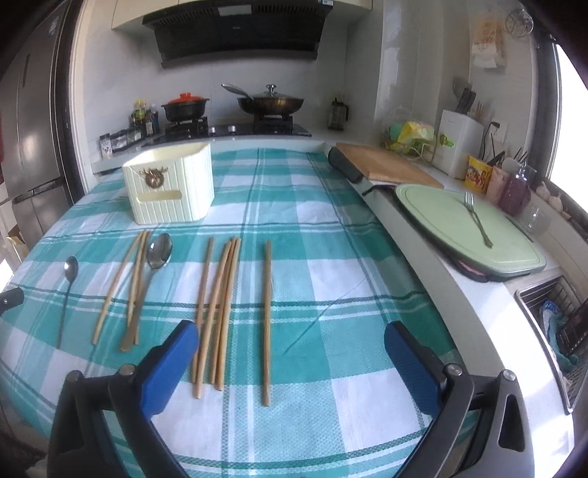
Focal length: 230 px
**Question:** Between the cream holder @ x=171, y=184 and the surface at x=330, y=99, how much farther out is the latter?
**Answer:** 0.777 m.

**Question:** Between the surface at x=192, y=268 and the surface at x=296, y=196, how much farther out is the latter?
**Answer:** 0.186 m.

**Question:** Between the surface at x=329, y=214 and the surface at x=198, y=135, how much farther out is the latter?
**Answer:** 0.412 m.

